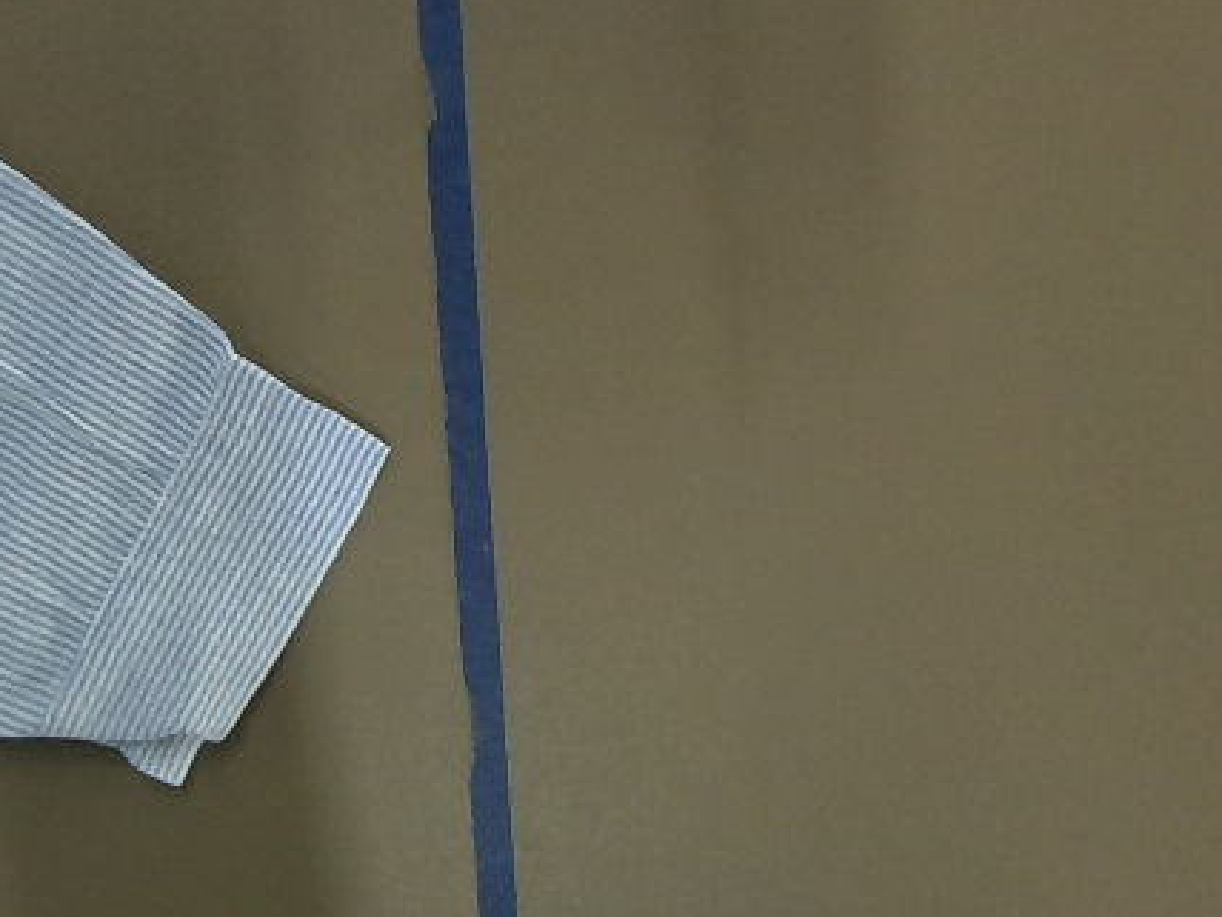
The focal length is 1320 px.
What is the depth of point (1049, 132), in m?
0.30
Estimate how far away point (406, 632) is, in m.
0.33
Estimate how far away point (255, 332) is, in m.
0.32
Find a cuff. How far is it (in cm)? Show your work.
Position in the image: (224, 572)
Edges: (126, 755), (312, 404)
Size in the image = √((312 - 126)² + (755 - 404)²) = 397 px
Actual size ≈ 10.1 cm
Distance from the camera = focal length · actual size / size in the image = 1320 · 10.1 / 397 = 33.6 cm
